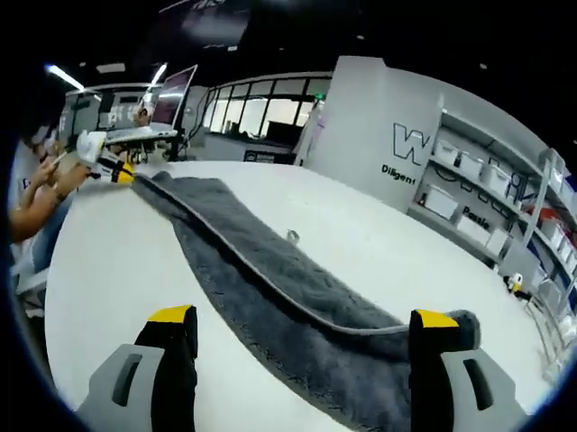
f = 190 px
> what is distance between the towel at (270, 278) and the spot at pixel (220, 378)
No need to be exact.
13 cm
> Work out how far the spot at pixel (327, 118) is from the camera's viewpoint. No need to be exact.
250 cm
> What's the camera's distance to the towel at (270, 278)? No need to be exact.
22 cm
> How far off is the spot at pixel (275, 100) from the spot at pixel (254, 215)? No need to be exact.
441 cm
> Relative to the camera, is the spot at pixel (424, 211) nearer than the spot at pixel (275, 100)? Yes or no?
yes
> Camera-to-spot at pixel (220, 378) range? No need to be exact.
11 cm
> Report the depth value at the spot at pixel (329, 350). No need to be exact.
15 cm
